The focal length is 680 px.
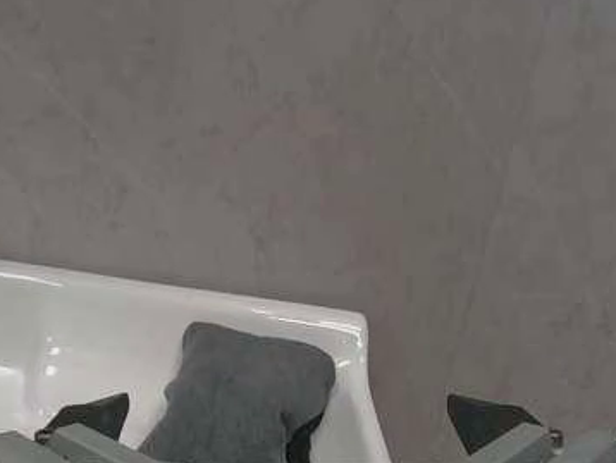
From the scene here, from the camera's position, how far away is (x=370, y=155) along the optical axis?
0.460 m

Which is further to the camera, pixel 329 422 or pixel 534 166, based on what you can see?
pixel 534 166

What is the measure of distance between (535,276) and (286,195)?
7.57 inches

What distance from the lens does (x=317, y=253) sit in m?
0.477

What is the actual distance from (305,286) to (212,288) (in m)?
0.067

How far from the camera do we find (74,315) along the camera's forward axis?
17.24 inches

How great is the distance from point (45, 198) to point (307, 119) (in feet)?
0.607

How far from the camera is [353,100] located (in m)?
0.448

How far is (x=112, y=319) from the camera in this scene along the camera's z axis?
0.440m

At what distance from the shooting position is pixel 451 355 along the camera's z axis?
0.511 metres

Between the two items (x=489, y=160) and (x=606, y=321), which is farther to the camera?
(x=606, y=321)

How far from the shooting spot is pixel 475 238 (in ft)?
1.592

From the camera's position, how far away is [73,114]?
1.414ft

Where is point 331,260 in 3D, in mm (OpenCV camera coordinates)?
(16, 21, 479)

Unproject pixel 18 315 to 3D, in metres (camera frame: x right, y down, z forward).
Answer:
(-0.195, 0.057, 0.435)

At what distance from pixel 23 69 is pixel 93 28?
53 millimetres

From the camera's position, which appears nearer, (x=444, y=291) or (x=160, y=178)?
(x=160, y=178)

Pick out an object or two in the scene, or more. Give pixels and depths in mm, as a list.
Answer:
- towel (240, 393): 376 mm
